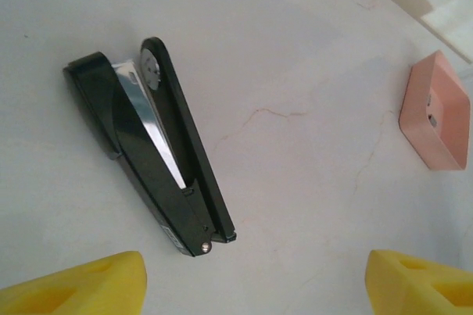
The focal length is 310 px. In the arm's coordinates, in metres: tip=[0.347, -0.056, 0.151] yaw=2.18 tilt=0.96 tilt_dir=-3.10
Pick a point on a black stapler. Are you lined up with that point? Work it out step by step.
Black stapler: pixel (152, 156)
Where the gripper would land if it went straight down: (127, 259)
Gap right in the picture: about 0.000 m
Gap up in the picture: about 0.062 m
Picture right, in the arm's axes = (cos(yaw), sin(yaw)) = (cos(2.18), sin(2.18)) = (-0.572, 0.820)
Picture up, in the arm's axes = (-sin(yaw), cos(yaw)) = (-0.820, -0.572)
Move = gap right * picture right + gap up * picture up = 0.000 * (-0.572, 0.820) + 0.062 * (-0.820, -0.572) = (-0.051, -0.035) m
New position = tip + move = (0.347, -0.056) + (-0.051, -0.035) = (0.296, -0.091) m
Length of the move = sqrt((-0.051)^2 + (-0.035)^2) = 0.062 m
Lined up (within 0.02 m)? 0.062 >= 0.02, so no
